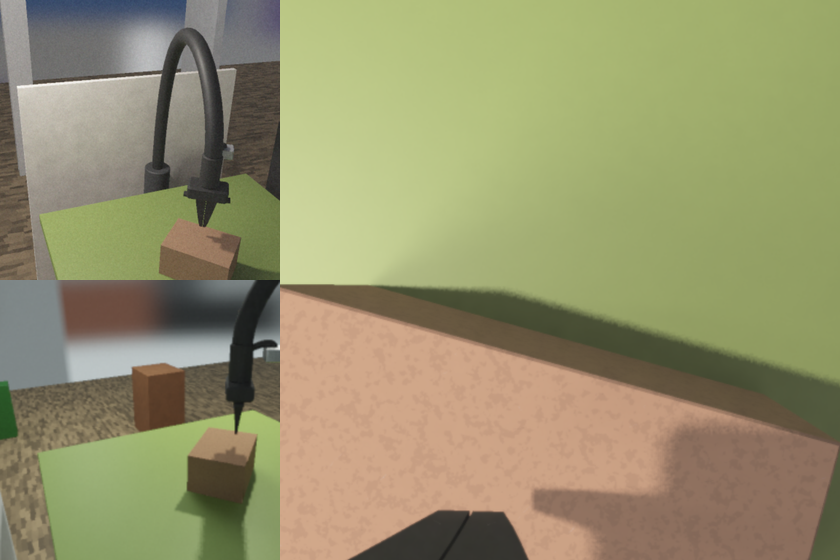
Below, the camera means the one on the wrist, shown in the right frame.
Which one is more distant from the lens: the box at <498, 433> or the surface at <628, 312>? surface at <628, 312>
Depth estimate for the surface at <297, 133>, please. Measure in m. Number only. 0.283
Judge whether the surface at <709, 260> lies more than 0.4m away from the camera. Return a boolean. False
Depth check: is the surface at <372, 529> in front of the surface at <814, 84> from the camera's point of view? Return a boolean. True
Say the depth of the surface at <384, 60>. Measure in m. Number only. 0.282
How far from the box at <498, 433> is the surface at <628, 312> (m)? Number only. 0.101
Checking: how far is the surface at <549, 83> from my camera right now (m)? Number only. 0.278
